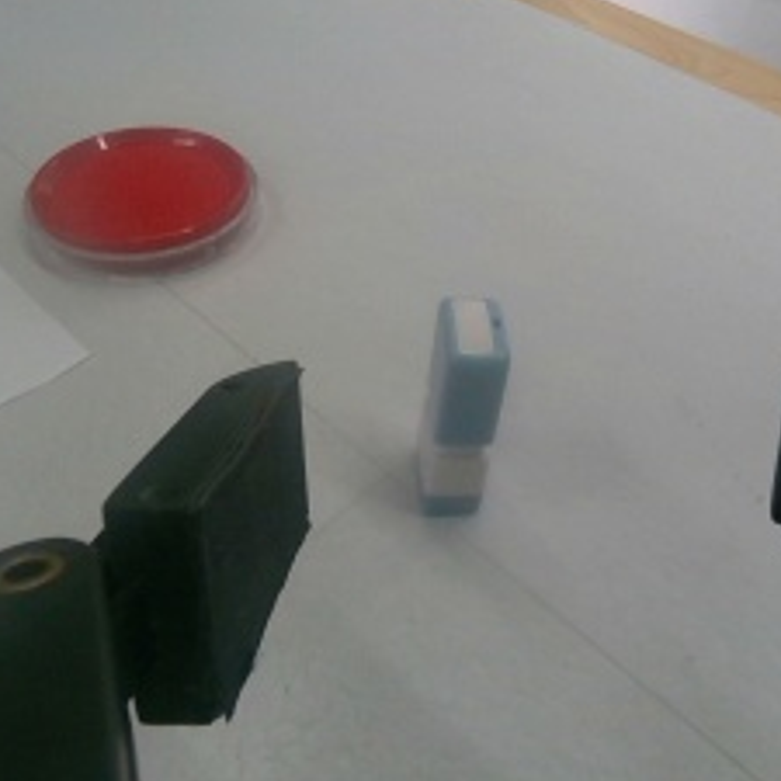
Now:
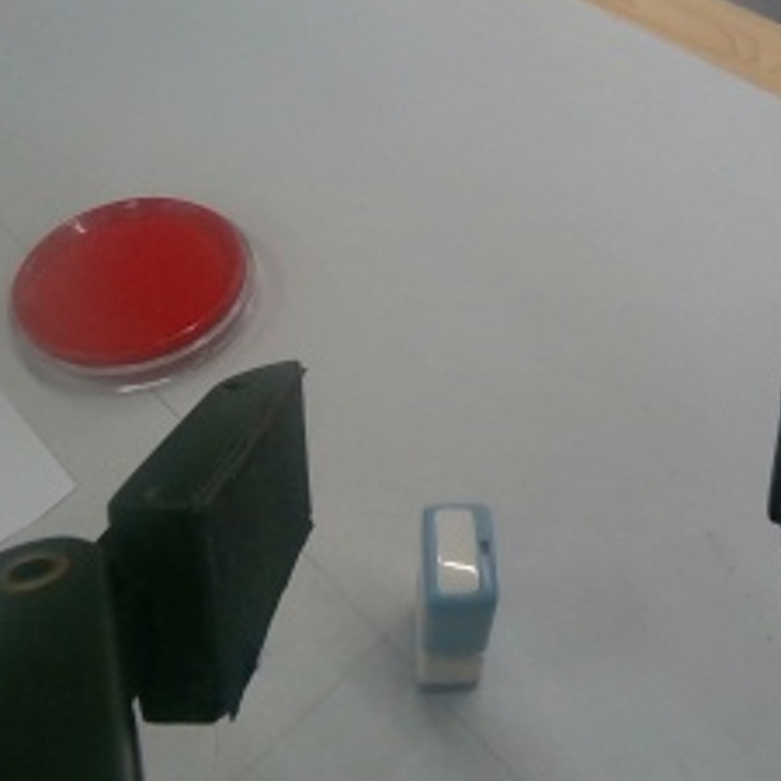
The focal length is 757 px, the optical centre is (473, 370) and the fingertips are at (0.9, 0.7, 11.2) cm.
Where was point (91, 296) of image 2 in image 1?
[105, 198]
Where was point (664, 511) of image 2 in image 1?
[639, 383]
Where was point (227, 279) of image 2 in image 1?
[232, 195]
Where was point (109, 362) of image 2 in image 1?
[121, 253]
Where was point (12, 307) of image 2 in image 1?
[26, 204]
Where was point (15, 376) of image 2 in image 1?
[27, 268]
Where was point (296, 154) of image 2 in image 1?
[292, 107]
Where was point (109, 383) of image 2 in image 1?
[121, 273]
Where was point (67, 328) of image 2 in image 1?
[80, 224]
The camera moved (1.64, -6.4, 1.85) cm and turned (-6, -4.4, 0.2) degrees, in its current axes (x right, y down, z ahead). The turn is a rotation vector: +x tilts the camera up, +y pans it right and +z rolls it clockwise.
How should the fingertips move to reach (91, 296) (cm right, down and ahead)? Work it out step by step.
In image 1: (105, 198)
Lens distortion: small
With the camera's turn undone = (105, 198) rotated by (6, 4.4, -0.2) degrees = (164, 121)
Parallax in y = 121 - 296 = -175 px
Pixels from centre = 121 - 370 = -249 px
Depth = (focal length · move down - pixels from centre · move ahead) / parallax = (757 · (-6.4) - (-249) · 1.85) / (-175) = (-4844.8 - (-460.65)) / (-175) = -4384.15 / (-175) = 25.1 cm
Right of the camera = (x - centre x) · depth / focal length = (91 - 473) · 25.1 / 757 = -12.7 cm
Down from the camera = (y - centre y) · depth / focal length = (296 - 370) · 25.1 / 757 = -2.5 cm
Offset = (right, down, depth) - fingertips = (-12.7, -2.5, 25.1) - (0.9, 0.7, 11.2) = (-13.6, -3.2, 13.9) cm
Would the fingertips close on that exact spot? no
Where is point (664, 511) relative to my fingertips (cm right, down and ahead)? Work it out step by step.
In image 1: (639, 383)
Lens distortion: small
With the camera's turn undone = (639, 383) rotated by (6, 4.4, -0.2) degrees = (702, 302)
Parallax in y = 302 - 511 = -209 px
Pixels from centre = 302 - 370 = -68 px
Depth = (focal length · move down - pixels from centre · move ahead) / parallax = (757 · (-6.4) - (-68) · 1.85) / (-209) = (-4844.8 - (-125.8)) / (-209) = -4719 / (-209) = 22.6 cm
Right of the camera = (x - centre x) · depth / focal length = (664 - 473) · 22.6 / 757 = 5.7 cm
Down from the camera = (y - centre y) · depth / focal length = (511 - 370) · 22.6 / 757 = 4.2 cm
Offset = (right, down, depth) - fingertips = (5.7, 4.2, 22.6) - (0.9, 0.7, 11.2) = (4.8, 3.5, 11.4) cm
Would the fingertips close on that exact spot? no
